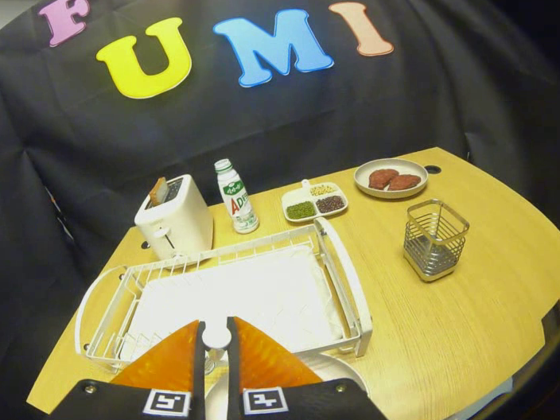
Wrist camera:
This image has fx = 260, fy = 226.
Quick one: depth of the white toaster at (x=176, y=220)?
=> The white toaster at (x=176, y=220) sits about 489 millimeters away.
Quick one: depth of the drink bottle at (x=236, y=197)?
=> The drink bottle at (x=236, y=197) sits about 564 millimeters away.
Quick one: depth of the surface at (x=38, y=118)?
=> The surface at (x=38, y=118) sits about 590 millimeters away.
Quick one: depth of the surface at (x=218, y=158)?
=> The surface at (x=218, y=158) sits about 832 millimeters away.
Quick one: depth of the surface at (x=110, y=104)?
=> The surface at (x=110, y=104) sits about 669 millimeters away.
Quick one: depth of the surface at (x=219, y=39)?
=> The surface at (x=219, y=39) sits about 660 millimeters away.
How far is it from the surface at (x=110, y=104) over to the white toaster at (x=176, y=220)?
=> The distance is about 583 millimeters.
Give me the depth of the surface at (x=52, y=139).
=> It's 645 millimeters away.
